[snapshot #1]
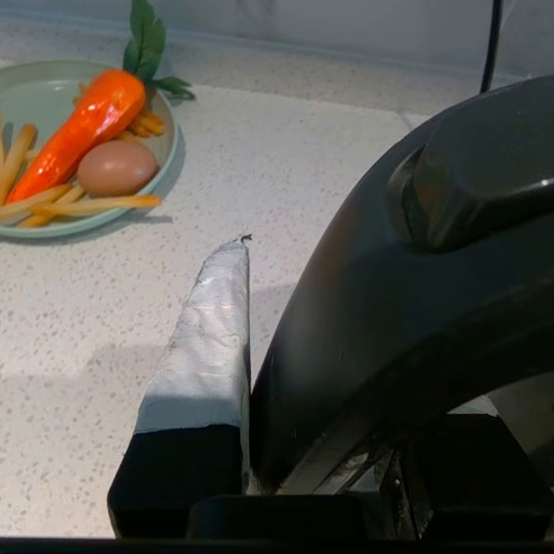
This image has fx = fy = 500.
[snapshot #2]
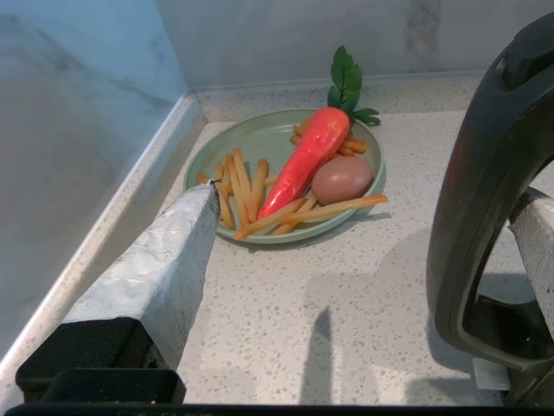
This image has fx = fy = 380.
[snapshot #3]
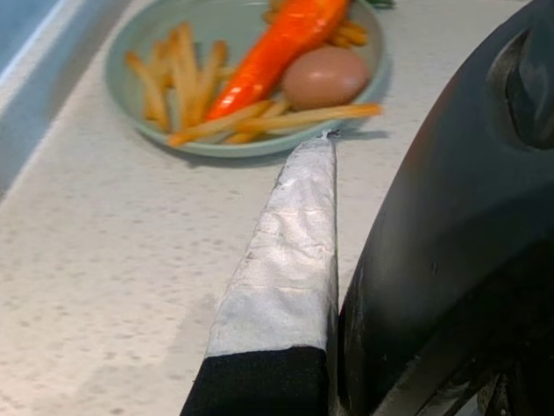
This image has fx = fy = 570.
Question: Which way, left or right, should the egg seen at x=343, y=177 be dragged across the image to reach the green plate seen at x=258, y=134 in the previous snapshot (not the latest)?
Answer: left

